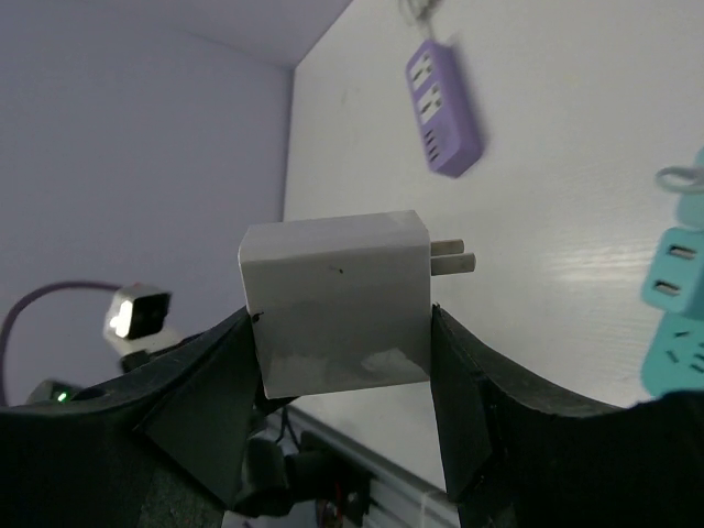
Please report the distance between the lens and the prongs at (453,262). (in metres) 0.138 m.
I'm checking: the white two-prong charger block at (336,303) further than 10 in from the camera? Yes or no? No.
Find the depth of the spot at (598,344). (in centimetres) 30.9 cm.
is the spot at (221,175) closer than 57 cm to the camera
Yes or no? No.
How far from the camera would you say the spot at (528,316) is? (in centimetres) 36.4 cm.
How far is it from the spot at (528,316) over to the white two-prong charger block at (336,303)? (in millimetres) 282 mm.
